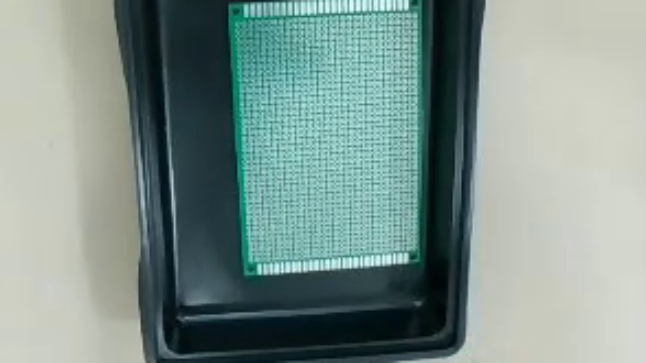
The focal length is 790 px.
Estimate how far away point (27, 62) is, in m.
0.316
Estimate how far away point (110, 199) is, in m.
0.334
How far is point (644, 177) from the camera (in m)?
0.350
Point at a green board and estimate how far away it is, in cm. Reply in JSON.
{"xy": [330, 137], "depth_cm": 33.0}
